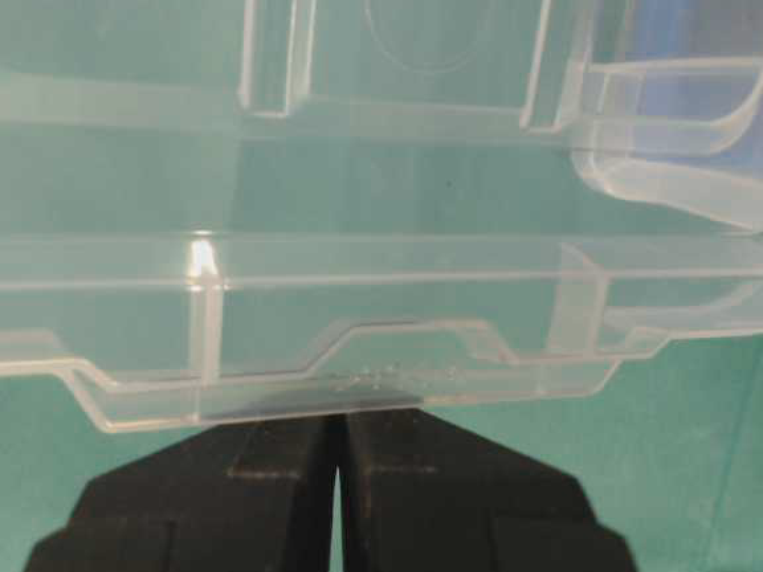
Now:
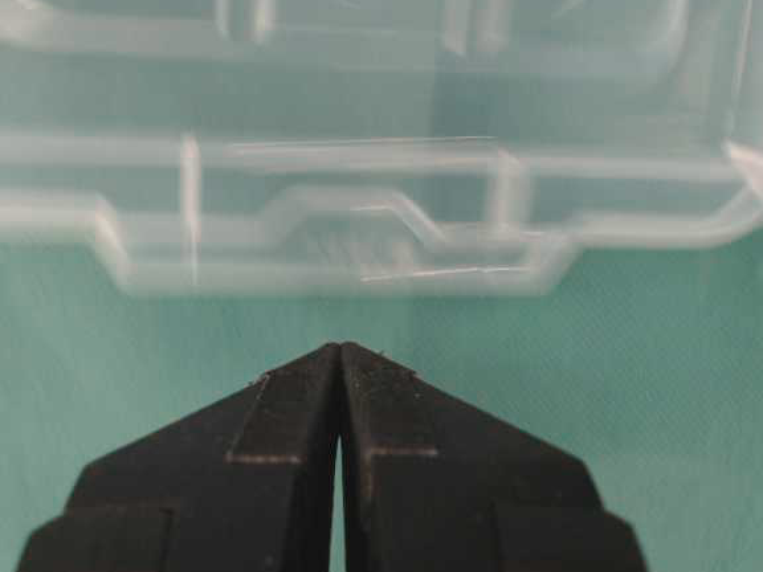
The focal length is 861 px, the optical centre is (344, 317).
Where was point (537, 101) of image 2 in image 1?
[311, 148]
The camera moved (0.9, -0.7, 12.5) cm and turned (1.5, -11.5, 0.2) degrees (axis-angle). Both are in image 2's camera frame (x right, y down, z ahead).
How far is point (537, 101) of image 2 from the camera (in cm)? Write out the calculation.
In image 1: (311, 148)
Lens distortion: small
With the camera's turn undone = (311, 148) rotated by (-1.5, 11.5, -0.2) degrees = (484, 169)
Parallax in y = 169 − 101 = 68 px
Pixels from centre = 169 − 317 = -148 px
Depth = (focal length × move down − pixels from centre × move ahead) ÷ parallax = (861 × (-0.7) − (-148) × 12.5) ÷ 68 = (-602.7 − (-1850)) ÷ 68 = 1247.3 ÷ 68 = 18.3 cm
